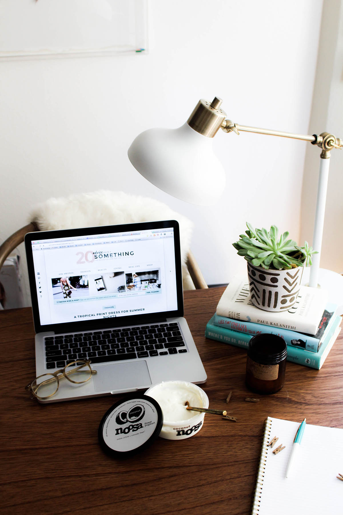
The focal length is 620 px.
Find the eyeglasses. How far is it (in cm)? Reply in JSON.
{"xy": [53, 378], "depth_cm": 109.2}
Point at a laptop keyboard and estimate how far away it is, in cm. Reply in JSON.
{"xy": [115, 344], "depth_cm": 118.9}
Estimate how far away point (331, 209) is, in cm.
187.4
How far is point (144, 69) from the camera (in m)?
1.747
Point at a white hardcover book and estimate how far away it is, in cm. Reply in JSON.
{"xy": [283, 319], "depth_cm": 115.0}
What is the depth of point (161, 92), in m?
1.783
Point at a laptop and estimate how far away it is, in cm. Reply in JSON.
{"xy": [111, 306], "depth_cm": 122.6}
